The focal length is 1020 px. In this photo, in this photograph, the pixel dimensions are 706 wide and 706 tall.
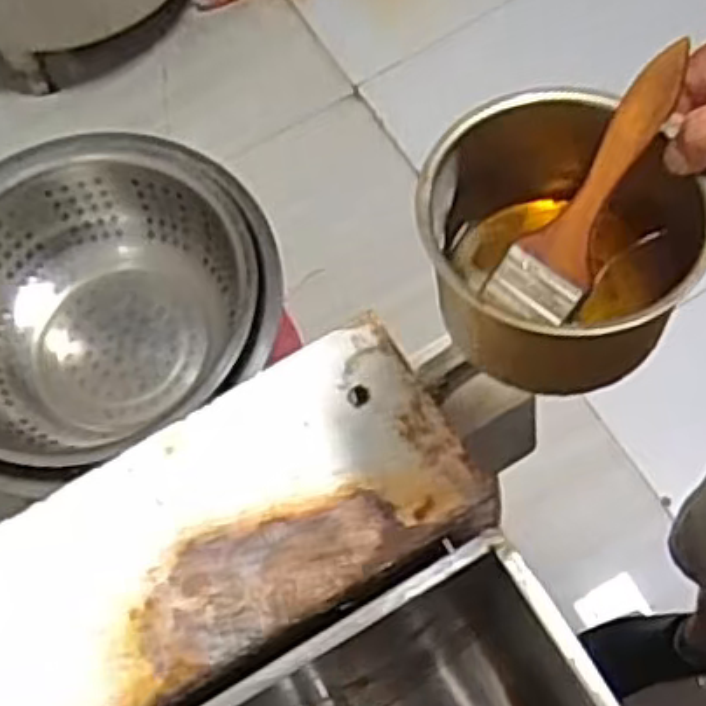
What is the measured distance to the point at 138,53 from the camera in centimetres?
176.8

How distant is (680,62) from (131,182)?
2.332ft

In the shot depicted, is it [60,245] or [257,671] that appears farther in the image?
[60,245]

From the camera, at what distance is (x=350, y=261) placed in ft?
5.278

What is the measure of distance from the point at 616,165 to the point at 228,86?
4.358 feet

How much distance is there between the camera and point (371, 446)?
62.2 cm

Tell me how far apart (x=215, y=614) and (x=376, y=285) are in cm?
103.4

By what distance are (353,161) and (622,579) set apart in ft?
2.595

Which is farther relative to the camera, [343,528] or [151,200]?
[151,200]

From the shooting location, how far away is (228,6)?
1.818 meters

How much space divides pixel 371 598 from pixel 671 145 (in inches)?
11.87

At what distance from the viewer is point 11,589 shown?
624 mm

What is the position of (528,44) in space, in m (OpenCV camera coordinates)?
(0.307, -0.527, 1.807)

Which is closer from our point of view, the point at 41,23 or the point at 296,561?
the point at 296,561

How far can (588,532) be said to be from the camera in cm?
137.0

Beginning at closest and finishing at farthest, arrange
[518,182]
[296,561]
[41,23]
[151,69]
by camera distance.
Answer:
[518,182], [296,561], [41,23], [151,69]

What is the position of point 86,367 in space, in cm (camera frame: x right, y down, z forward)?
(-26.5, 1.9, 106.8)

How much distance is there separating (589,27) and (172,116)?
2.468 ft

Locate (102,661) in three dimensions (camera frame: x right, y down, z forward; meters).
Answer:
(-0.147, 0.182, 0.602)

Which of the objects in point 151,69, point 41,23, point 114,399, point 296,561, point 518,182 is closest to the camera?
point 518,182

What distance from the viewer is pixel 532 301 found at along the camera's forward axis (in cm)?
49.7

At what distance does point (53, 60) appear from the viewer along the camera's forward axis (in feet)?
5.712

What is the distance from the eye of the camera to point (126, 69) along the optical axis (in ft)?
5.917
